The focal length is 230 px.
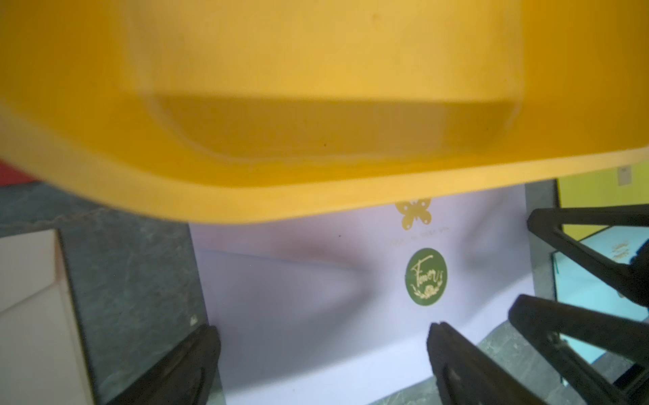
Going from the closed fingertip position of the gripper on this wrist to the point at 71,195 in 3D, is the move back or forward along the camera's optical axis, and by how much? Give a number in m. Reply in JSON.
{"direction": "back", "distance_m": 0.017}

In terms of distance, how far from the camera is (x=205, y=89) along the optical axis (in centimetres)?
9.1

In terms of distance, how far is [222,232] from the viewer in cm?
9.6

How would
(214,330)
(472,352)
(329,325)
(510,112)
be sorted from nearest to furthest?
1. (472,352)
2. (214,330)
3. (329,325)
4. (510,112)

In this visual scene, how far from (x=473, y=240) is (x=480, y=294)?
0.037 m

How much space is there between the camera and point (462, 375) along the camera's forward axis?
0.247ft

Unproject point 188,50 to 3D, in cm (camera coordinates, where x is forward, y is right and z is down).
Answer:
(8.9, -5.2, -5.6)

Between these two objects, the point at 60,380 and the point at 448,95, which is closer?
the point at 60,380

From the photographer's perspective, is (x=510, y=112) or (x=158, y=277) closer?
(x=158, y=277)

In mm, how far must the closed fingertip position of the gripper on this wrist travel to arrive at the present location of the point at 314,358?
29

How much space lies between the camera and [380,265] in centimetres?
12.6

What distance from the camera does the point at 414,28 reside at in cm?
12.6

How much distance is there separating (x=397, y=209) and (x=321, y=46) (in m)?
0.087

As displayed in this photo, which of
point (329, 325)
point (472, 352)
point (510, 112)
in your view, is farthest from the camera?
point (510, 112)

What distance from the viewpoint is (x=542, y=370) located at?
7.38 inches

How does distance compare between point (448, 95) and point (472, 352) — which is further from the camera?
point (448, 95)

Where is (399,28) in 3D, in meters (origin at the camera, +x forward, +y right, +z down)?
(0.122, 0.042, -0.089)

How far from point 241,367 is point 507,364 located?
0.638 feet

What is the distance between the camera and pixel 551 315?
10.3cm

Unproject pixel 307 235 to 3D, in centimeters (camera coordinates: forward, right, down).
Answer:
(11.0, -0.7, 1.4)

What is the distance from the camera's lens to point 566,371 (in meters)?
0.101

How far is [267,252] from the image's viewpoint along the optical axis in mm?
104

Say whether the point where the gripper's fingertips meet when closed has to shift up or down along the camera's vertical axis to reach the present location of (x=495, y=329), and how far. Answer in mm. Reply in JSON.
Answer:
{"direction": "down", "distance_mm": 35}

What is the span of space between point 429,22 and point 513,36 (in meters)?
0.073

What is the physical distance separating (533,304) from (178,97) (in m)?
0.180

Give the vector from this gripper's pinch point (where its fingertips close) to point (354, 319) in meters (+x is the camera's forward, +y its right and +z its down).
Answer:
(0.026, 0.017, 0.007)

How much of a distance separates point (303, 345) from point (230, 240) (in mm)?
60
